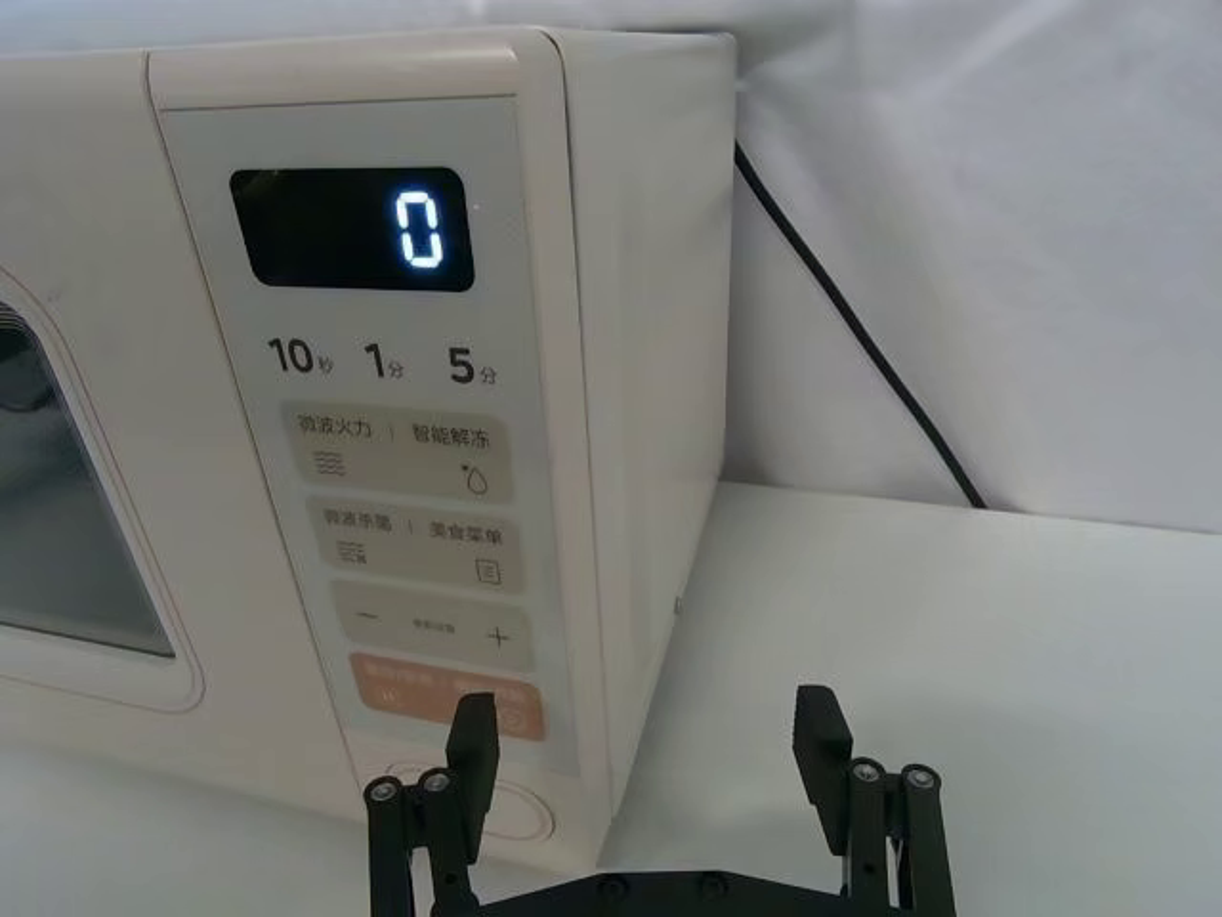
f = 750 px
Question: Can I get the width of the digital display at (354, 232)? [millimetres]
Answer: 24 millimetres.

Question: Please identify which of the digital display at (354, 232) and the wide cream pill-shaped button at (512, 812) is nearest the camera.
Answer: The digital display.

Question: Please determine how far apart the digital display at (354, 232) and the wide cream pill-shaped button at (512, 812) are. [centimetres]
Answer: 17.9 centimetres.

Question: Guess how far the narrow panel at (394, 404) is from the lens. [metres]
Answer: 0.172 metres.

